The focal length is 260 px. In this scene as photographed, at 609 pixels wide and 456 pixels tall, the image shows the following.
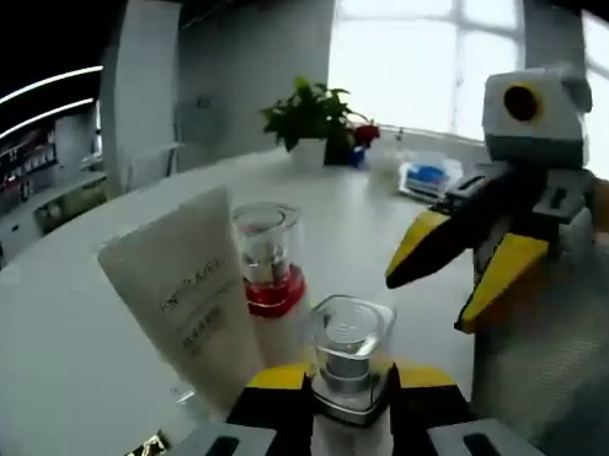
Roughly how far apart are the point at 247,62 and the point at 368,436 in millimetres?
2998

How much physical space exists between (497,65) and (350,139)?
1.79 m

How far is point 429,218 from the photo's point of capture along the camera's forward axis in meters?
0.12

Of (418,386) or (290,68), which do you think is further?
(290,68)

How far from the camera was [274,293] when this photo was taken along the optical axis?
132 millimetres

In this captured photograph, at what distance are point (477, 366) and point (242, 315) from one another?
0.25m

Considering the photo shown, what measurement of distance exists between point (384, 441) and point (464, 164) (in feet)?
7.37

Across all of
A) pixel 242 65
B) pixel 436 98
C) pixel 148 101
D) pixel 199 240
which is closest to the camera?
pixel 199 240

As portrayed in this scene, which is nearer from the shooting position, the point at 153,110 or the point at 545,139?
the point at 545,139

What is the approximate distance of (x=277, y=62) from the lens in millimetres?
2228

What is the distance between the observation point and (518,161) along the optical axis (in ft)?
0.42

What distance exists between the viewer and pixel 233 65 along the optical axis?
2402mm

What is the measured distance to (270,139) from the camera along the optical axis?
8.467 ft

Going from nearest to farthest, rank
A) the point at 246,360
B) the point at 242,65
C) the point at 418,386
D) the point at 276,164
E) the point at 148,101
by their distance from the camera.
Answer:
the point at 418,386 < the point at 246,360 < the point at 276,164 < the point at 148,101 < the point at 242,65

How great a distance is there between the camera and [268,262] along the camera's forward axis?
12.9 centimetres

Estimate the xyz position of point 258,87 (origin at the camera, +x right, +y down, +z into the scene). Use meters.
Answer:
(-0.511, -1.449, 2.400)

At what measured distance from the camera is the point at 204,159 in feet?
9.79

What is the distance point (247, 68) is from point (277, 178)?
7.243ft

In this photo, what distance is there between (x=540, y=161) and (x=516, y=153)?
0.063 feet

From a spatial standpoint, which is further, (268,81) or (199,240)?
(268,81)

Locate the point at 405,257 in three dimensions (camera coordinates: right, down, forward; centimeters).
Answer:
(4.6, 1.3, 11.3)

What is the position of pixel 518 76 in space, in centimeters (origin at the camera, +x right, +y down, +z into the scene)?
(12.4, -9.9, 9.9)

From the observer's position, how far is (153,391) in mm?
189
